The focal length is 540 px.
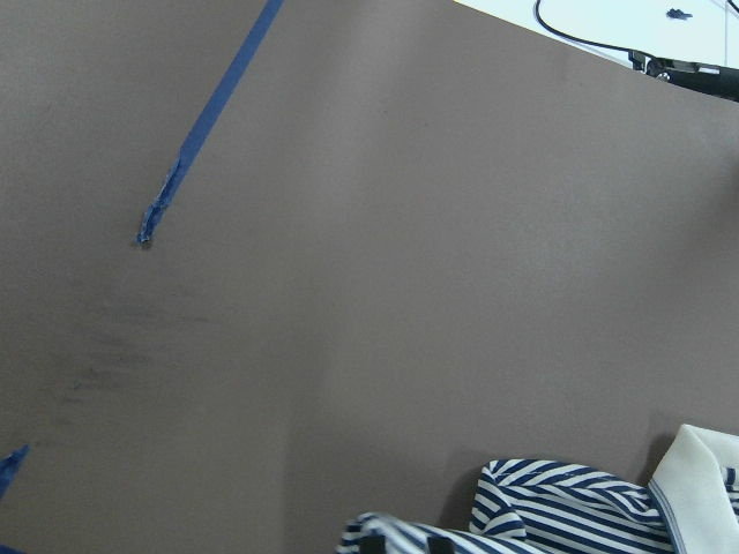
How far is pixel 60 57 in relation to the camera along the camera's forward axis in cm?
31.2

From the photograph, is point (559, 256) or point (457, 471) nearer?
point (457, 471)

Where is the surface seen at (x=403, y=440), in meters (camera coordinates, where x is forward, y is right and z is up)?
(0.260, 0.016, -0.078)

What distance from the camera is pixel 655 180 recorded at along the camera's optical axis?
0.352 m

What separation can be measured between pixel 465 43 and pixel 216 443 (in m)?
0.303

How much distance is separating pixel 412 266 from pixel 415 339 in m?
0.043

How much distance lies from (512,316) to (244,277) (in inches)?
5.75

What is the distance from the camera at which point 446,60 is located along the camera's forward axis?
14.26 inches

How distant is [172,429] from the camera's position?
0.801ft

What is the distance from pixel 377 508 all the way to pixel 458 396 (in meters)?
0.068

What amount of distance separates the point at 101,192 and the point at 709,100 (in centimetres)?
41.5

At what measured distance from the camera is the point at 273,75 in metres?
0.333

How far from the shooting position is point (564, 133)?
35.5 centimetres

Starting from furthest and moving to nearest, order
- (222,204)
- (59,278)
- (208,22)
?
(208,22)
(222,204)
(59,278)

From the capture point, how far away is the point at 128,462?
0.774ft

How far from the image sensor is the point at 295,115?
0.324m

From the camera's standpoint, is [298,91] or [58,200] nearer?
[58,200]

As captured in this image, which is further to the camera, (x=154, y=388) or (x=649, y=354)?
(x=649, y=354)

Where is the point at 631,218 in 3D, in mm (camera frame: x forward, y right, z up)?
(337, 163, 39)

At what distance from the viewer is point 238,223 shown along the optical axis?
28.9 centimetres

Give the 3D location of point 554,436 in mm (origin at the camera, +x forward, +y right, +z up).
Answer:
(274, 94, -80)

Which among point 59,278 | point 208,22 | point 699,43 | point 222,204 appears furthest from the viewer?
point 699,43

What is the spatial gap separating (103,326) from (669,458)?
0.945 feet
